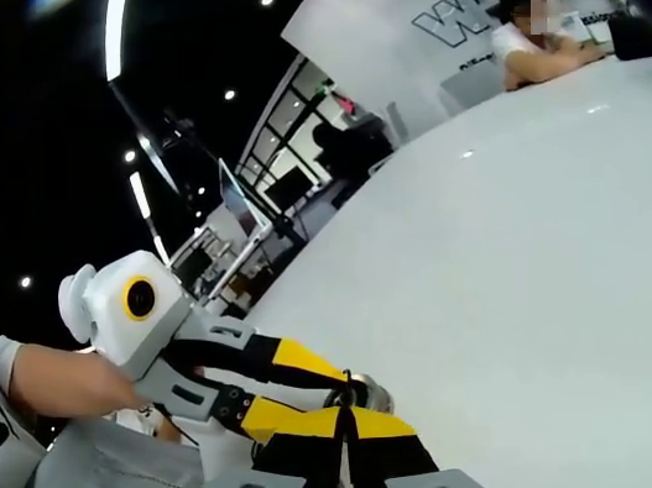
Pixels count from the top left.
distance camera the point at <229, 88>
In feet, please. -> 9 ft
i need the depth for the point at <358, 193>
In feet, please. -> 3 ft
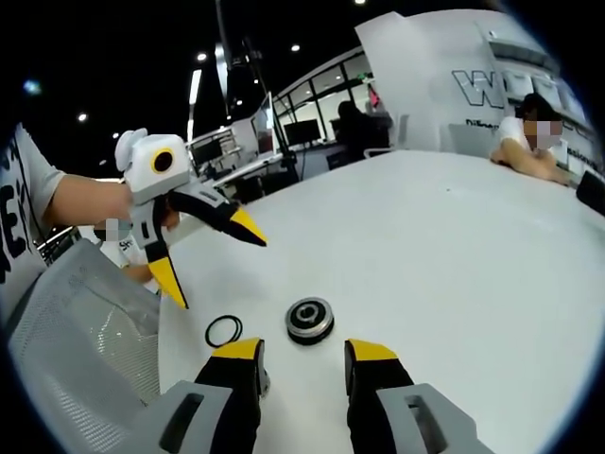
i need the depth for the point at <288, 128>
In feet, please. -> 7 ft
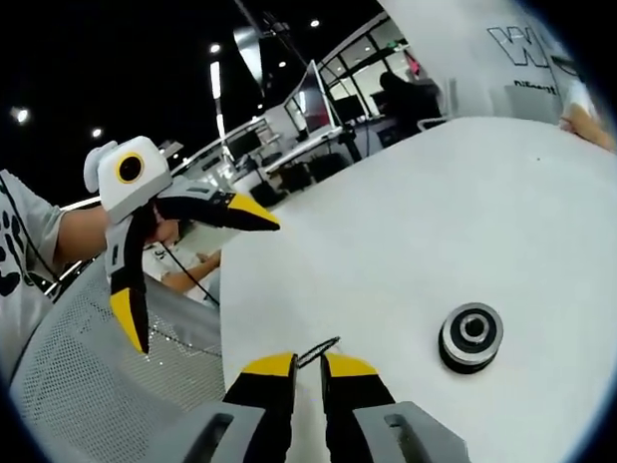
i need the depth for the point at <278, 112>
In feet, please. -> 14 ft
